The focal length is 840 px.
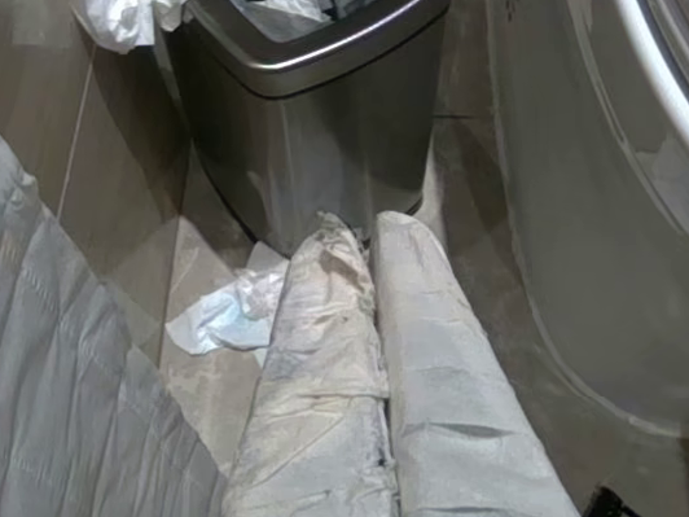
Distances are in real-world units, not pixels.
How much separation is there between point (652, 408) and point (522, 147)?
268mm

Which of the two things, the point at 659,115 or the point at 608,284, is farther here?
the point at 608,284

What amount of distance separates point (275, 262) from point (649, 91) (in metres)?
0.455

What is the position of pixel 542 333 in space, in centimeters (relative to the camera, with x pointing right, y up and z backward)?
(18.3, -7.1, -80.0)

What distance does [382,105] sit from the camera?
2.165ft

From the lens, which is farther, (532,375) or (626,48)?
(532,375)

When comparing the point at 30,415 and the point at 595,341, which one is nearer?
the point at 30,415

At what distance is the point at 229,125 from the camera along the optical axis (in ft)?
2.203

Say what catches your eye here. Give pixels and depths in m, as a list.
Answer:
- square steel waste bin [303, 49]: 0.569 m

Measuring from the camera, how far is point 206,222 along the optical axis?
0.866 meters

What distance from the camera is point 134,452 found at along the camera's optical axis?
391mm

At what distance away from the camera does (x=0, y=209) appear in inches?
9.19

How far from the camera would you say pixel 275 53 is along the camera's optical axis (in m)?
0.568

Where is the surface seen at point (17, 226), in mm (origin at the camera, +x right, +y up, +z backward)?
(-97, 9, -246)

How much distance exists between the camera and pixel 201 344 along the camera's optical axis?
799mm

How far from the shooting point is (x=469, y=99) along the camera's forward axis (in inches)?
37.87

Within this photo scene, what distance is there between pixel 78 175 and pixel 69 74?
0.069 metres

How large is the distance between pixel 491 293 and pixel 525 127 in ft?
0.523
